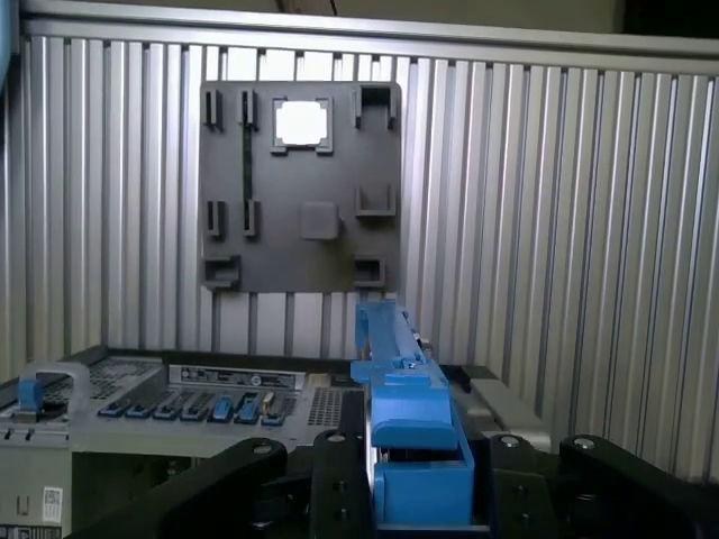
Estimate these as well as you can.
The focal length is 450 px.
Along the viewing direction, how far away is point (491,211)? Report lengths in metres.
approximately 0.480 meters
Is the gap between the camera and point (327,376) smaller than 0.34 meters? Answer yes or no.
no
Tell me how far into the scene point (224,359) sits, measured from the camera. Report lengths in metres.
approximately 0.460 meters
Given 0.3 meters, is point (595,221) nearer the camera than that? Answer yes or no.
no
How far from the camera would you say point (522,127) is? Report lengths in metres.
approximately 0.481 meters
Give me the range from the camera to point (136,91). Report lengths in metres.
approximately 0.464 meters
What distance is point (517,56) from the camera at? Report lengths in metres.
approximately 0.478 meters
